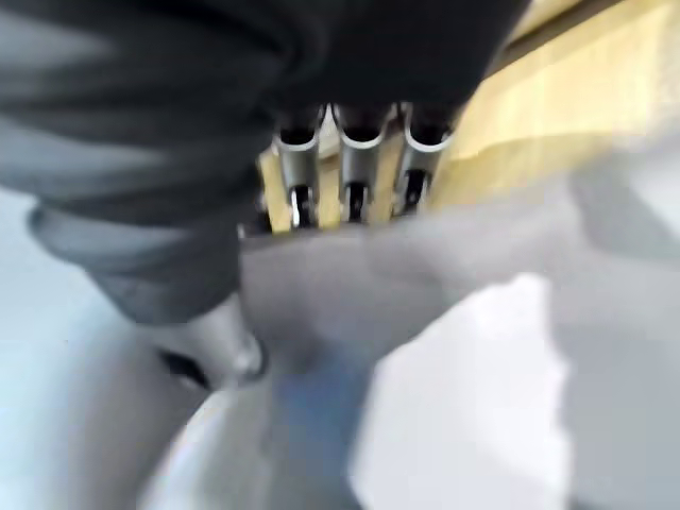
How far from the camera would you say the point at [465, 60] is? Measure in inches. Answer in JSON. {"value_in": 2.6}
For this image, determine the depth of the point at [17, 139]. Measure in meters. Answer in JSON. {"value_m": 0.047}
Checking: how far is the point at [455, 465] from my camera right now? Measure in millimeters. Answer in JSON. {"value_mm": 99}
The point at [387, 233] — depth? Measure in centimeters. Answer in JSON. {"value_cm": 12.8}
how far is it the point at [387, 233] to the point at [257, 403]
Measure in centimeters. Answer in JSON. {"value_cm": 7.6}
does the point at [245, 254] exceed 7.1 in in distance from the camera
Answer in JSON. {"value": false}
